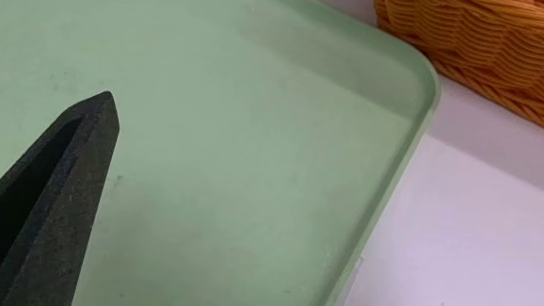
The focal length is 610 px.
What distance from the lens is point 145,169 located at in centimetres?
27.9

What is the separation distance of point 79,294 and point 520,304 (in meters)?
0.18

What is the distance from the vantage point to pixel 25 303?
0.262 feet

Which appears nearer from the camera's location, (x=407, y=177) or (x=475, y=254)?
(x=475, y=254)

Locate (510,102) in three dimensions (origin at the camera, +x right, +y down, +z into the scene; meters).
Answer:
(0.129, -0.028, 0.326)

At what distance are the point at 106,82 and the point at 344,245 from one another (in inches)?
5.55

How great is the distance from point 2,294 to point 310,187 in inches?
8.46

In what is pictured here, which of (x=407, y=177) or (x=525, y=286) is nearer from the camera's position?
(x=525, y=286)

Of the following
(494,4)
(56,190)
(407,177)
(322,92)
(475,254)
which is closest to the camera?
(56,190)

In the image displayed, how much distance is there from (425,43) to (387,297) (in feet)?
0.47

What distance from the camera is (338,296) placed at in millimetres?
254

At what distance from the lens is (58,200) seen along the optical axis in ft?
0.30

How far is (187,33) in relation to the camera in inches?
13.10

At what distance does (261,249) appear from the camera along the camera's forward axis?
0.859 feet

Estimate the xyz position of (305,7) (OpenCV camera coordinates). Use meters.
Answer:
(0.019, -0.084, 0.349)

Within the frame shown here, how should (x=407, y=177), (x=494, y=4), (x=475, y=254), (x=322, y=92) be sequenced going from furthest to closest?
(x=322, y=92) → (x=407, y=177) → (x=475, y=254) → (x=494, y=4)

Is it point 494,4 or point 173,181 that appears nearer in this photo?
point 494,4

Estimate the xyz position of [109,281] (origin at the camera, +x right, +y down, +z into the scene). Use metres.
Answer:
(-0.064, 0.051, 0.245)

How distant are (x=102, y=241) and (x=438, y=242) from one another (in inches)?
5.79

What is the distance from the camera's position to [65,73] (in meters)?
0.30

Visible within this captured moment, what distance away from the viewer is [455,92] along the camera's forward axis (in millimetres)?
335

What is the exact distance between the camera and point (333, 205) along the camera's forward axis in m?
0.28

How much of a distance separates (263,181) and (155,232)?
0.176 feet
